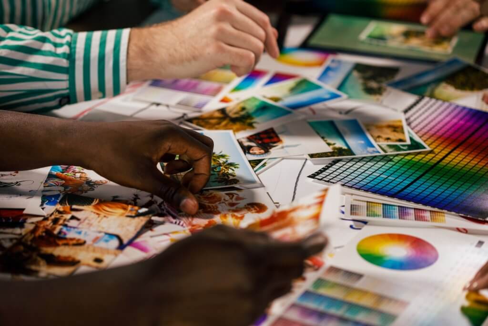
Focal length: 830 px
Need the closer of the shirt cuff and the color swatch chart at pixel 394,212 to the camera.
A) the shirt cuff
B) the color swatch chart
B)
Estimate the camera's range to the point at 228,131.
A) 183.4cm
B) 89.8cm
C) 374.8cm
B)
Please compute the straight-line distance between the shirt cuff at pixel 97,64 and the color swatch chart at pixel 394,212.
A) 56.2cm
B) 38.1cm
B)
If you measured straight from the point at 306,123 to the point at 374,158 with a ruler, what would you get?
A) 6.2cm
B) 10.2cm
B)
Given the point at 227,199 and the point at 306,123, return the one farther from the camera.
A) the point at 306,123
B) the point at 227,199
A)
